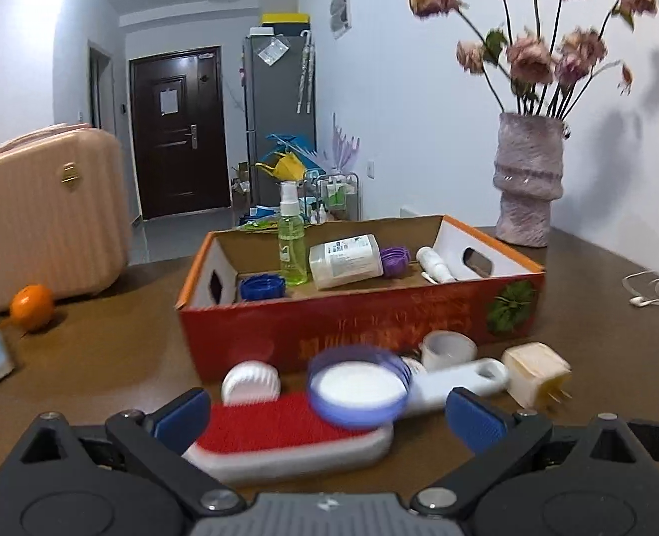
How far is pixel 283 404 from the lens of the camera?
22.3cm

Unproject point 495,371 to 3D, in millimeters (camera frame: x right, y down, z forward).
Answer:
(130, 78, 263)

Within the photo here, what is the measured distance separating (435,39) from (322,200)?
114.3 centimetres

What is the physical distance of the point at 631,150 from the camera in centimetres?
52.4

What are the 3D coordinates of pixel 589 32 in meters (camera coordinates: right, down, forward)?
(0.440, -0.416, 0.422)

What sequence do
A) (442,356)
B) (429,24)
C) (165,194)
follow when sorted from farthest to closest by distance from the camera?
1. (165,194)
2. (429,24)
3. (442,356)

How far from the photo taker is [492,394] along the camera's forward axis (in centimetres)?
26.3

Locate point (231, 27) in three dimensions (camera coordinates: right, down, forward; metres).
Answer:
(-1.217, -3.048, 3.860)

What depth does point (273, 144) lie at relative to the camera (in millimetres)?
2873

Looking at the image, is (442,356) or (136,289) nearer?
(442,356)

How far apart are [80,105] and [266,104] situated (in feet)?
5.408

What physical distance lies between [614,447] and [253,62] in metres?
3.180

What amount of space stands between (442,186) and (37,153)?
1.238 metres

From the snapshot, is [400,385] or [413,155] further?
[413,155]

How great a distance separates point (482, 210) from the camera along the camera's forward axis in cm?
109.4

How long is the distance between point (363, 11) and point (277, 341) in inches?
80.14

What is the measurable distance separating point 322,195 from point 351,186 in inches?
7.01

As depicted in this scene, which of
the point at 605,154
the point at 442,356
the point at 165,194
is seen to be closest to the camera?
the point at 442,356

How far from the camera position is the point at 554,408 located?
240mm

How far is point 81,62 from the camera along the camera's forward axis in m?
2.322

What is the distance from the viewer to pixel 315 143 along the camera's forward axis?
299.1cm

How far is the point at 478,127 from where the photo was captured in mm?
1046

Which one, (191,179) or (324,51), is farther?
(191,179)
